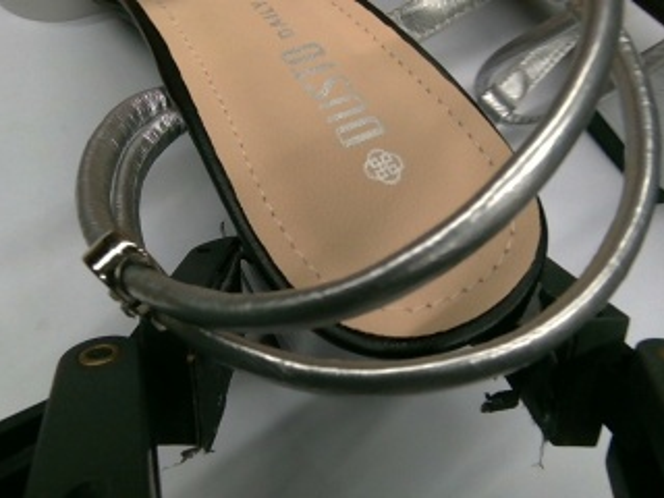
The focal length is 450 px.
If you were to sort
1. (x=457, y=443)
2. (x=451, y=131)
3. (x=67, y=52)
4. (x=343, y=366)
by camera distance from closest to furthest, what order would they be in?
(x=343, y=366) → (x=451, y=131) → (x=457, y=443) → (x=67, y=52)

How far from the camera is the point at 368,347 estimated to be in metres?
0.070

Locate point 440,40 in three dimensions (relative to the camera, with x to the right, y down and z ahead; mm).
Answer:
(42, -81, 174)

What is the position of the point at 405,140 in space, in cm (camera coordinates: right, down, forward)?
(1.4, -2.0, 8.3)

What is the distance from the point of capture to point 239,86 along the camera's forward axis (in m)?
0.089

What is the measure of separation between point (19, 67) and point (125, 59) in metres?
0.032

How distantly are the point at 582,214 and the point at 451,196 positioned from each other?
9.3 cm

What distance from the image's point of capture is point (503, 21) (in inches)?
7.25

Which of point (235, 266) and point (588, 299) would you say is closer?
point (588, 299)

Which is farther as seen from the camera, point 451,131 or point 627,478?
point 451,131

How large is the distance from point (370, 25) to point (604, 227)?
0.339 ft

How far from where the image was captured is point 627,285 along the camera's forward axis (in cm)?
13.9

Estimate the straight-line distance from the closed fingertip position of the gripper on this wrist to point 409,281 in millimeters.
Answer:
62

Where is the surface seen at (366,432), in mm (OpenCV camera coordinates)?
(8, 45, 110)

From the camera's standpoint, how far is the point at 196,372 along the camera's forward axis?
67 millimetres

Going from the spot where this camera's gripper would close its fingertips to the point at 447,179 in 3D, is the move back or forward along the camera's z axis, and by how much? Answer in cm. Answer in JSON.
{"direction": "back", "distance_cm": 3.3}

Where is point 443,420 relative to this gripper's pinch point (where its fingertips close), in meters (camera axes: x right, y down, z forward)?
(0.020, 0.037, 0.001)

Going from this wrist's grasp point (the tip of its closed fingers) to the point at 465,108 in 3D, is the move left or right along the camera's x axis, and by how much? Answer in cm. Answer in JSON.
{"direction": "right", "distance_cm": 1.8}

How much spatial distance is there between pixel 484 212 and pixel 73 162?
4.85 inches

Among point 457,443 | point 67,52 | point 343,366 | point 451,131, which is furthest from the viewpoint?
point 67,52

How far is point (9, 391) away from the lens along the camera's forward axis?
102mm

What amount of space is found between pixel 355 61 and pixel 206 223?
0.062 m

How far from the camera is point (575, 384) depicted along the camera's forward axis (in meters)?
0.069

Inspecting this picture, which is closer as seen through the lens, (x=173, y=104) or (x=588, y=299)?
(x=588, y=299)

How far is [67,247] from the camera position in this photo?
0.387 feet

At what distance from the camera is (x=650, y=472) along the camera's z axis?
61 millimetres

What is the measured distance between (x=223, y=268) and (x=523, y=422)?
0.088 m
